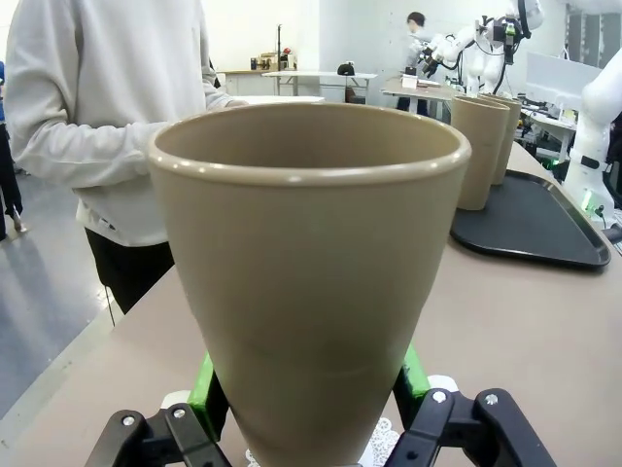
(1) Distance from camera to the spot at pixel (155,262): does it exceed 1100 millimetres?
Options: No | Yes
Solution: No
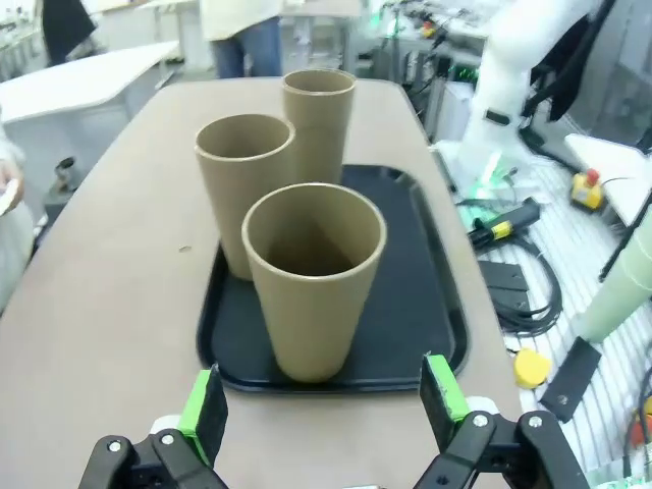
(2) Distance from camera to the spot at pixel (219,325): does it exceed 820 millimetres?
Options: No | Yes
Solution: No
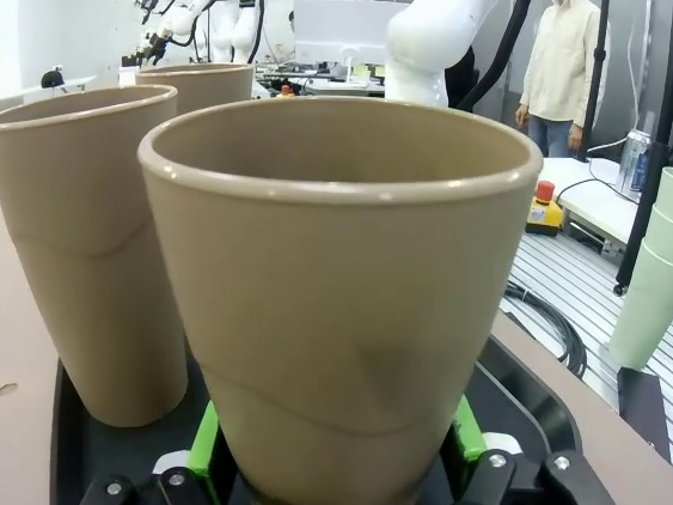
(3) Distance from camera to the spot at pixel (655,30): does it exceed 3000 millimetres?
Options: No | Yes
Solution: No
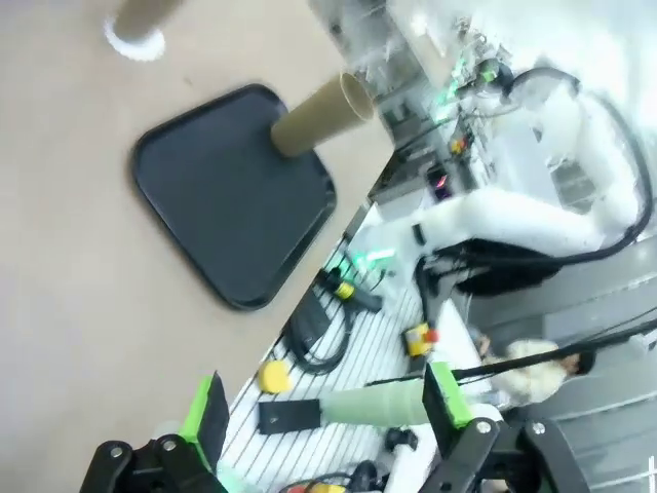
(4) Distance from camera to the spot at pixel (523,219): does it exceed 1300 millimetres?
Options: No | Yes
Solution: No
